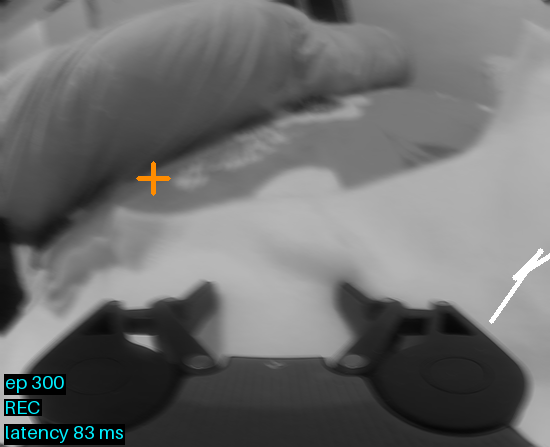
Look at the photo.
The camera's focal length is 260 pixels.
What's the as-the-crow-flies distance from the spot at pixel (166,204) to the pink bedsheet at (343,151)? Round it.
Approximately 21 centimetres
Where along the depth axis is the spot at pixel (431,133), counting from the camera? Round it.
Approximately 29 centimetres
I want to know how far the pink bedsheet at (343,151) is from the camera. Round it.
Approximately 29 centimetres
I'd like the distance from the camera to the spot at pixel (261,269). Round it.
Approximately 15 centimetres
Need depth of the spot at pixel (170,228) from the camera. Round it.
Approximately 19 centimetres
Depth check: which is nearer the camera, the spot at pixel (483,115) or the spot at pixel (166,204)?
The spot at pixel (166,204)
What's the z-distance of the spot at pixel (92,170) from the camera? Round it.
Approximately 31 centimetres
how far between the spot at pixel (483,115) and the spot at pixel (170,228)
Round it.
Approximately 52 centimetres
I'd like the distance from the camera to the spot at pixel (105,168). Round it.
Approximately 32 centimetres
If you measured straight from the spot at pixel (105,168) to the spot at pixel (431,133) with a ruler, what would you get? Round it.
Approximately 47 centimetres
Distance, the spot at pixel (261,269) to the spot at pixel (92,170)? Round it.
Approximately 33 centimetres
